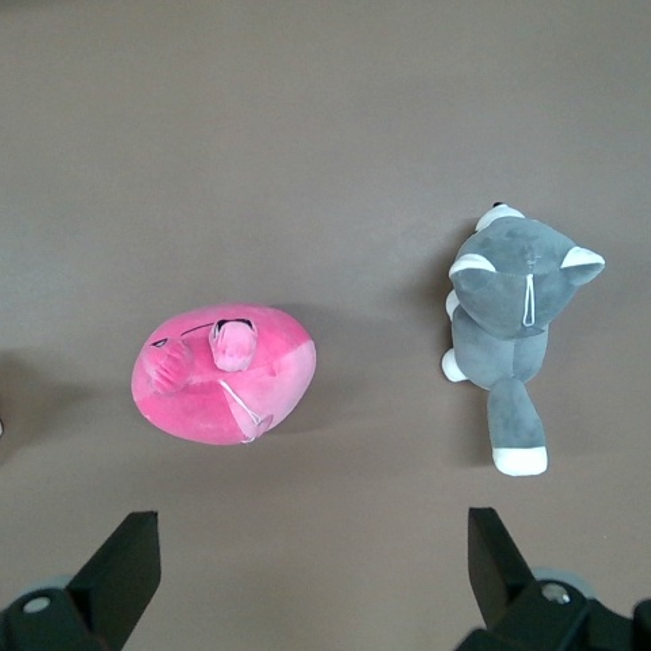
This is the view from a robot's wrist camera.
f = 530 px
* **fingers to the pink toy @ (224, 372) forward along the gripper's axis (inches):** 12.3
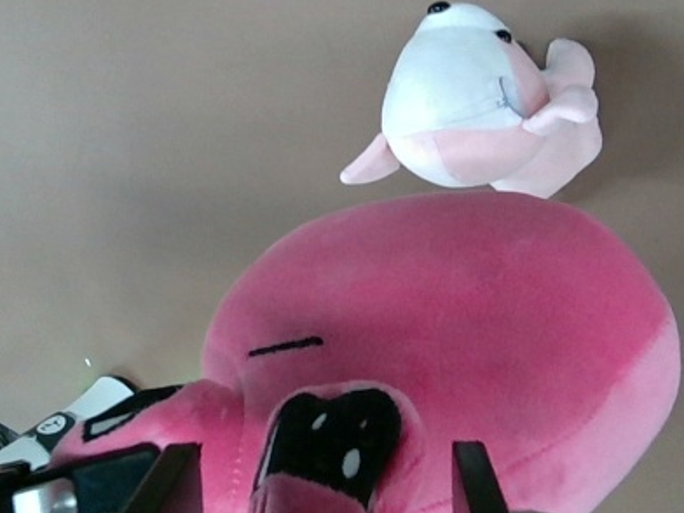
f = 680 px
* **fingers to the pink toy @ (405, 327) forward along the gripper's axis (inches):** 1.3
